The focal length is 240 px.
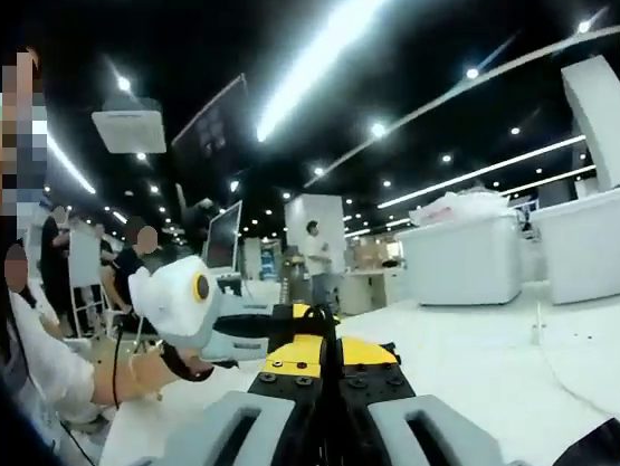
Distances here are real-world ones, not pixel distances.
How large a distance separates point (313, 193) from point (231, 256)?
501.0 cm

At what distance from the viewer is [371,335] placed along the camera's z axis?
1.782ft

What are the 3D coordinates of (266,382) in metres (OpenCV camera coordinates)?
(-0.016, 0.051, 0.068)

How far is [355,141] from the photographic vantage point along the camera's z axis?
11.883 feet

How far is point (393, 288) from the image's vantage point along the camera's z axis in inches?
114.45

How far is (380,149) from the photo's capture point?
12.865ft

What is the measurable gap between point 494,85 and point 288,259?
3.471 metres

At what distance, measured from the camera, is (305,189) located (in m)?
5.444

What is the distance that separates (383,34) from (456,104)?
1646 mm

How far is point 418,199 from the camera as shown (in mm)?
5141

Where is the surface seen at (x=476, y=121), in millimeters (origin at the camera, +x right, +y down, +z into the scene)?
(2608, -1794, 2767)

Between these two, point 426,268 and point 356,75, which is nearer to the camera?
point 426,268

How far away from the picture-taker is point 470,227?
553 mm

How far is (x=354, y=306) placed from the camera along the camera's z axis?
378.2cm

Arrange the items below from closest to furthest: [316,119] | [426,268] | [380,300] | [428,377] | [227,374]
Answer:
[428,377] → [227,374] → [426,268] → [316,119] → [380,300]

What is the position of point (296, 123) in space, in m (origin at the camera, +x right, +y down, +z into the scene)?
(-0.229, -1.600, 3.211)

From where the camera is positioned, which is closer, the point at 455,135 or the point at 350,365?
the point at 350,365

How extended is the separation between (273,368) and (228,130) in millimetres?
879

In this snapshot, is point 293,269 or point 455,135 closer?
point 293,269

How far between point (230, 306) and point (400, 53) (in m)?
2.750

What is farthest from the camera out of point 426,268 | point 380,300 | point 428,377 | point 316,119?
point 380,300

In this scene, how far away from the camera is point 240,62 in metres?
1.847

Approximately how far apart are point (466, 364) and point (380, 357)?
1.062 feet
